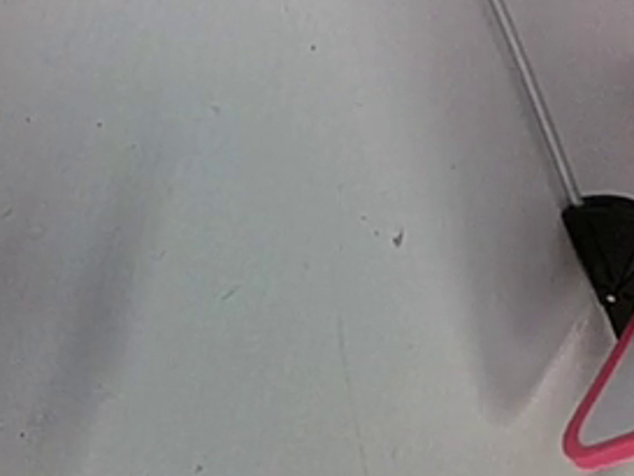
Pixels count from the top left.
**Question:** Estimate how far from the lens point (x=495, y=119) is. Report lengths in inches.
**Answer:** about 10.7 in

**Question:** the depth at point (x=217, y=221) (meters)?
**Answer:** about 0.190 m

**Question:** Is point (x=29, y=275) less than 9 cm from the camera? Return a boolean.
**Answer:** false

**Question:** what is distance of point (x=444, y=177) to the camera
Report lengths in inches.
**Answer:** about 9.8 in

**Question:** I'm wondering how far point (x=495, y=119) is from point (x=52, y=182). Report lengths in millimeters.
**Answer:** about 164 mm

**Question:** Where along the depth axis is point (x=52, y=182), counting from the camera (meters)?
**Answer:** about 0.162 m

